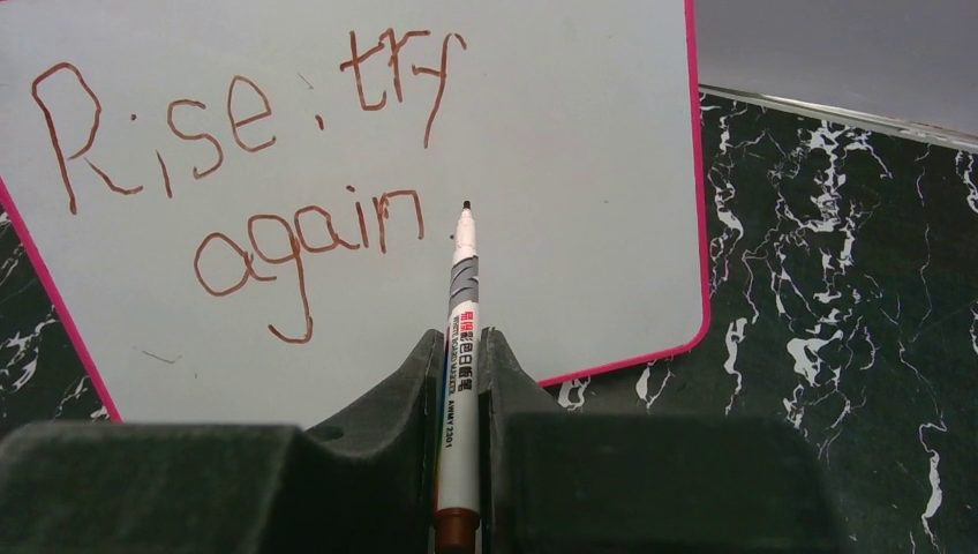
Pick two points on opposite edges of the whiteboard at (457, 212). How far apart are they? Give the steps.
Real span ≈ 41.3 cm
Edges: (10, 212), (701, 212)
Apparent span = 701 − 10 = 691 px
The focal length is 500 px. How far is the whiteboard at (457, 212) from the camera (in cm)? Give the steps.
Depth = focal length × real span ÷ apparent span = 500 × 41.3 ÷ 691 = 29.9 cm
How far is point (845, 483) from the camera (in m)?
0.34
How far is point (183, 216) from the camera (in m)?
0.30
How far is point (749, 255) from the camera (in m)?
0.44
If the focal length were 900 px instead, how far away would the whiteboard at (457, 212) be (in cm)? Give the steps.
Depth = focal length × real span ÷ apparent span = 900 × 41.3 ÷ 691 = 53.8 cm
